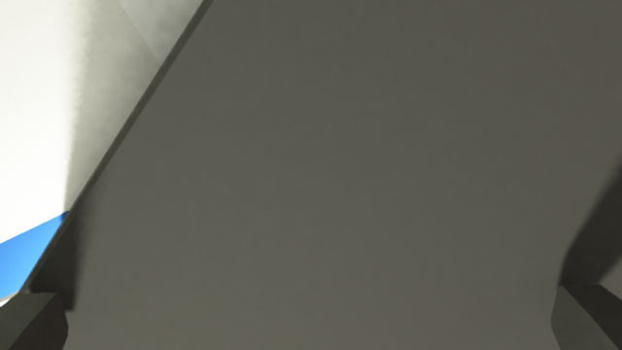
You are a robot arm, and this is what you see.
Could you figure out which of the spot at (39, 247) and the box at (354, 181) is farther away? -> spot at (39, 247)
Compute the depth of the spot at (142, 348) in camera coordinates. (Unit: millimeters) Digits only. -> 104
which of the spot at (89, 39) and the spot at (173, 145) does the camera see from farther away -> spot at (89, 39)
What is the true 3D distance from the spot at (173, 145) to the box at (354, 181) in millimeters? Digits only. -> 28
